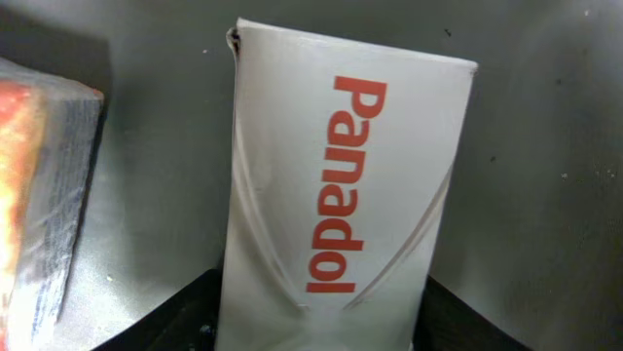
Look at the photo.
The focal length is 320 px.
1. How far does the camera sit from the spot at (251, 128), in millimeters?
64 millimeters.
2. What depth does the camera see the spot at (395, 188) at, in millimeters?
70 millimeters.
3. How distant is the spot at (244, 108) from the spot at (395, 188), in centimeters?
3.6 centimeters.
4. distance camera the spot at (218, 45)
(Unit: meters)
0.076 meters.
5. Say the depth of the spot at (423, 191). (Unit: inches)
2.8 inches.
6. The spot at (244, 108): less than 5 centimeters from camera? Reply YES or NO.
NO.
